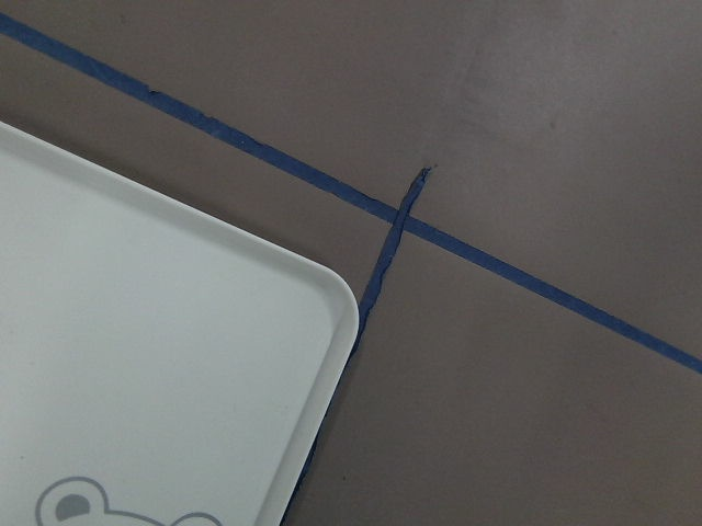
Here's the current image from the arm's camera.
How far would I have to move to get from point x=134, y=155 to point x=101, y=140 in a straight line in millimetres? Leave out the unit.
18

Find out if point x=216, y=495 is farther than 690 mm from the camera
No.

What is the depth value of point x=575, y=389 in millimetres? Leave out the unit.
363

